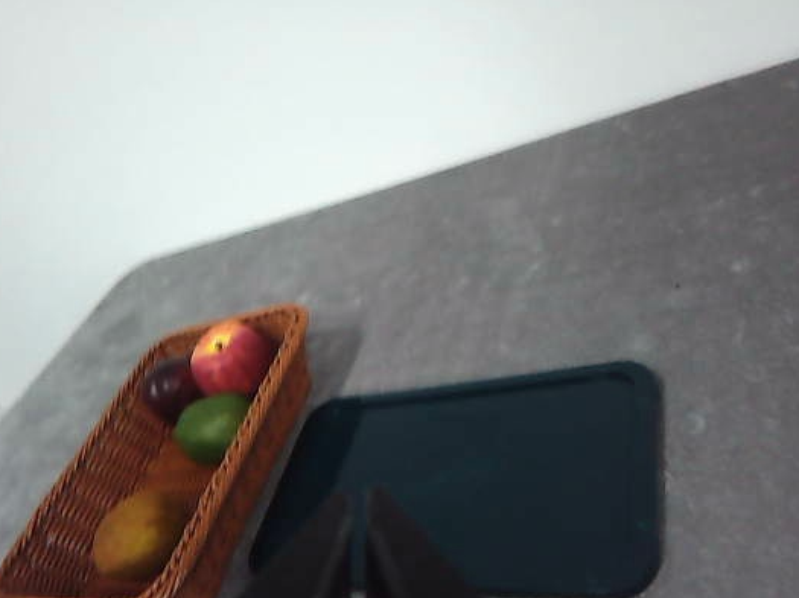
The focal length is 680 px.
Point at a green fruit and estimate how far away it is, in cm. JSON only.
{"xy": [209, 423], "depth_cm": 53.0}
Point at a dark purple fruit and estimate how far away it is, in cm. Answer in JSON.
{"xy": [171, 390], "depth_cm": 59.3}
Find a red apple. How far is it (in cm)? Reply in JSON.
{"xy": [232, 356], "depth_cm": 56.1}
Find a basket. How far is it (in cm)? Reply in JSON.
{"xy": [46, 580], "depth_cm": 53.1}
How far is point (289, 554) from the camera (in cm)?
9.6
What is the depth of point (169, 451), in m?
0.619
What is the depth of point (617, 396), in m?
0.430
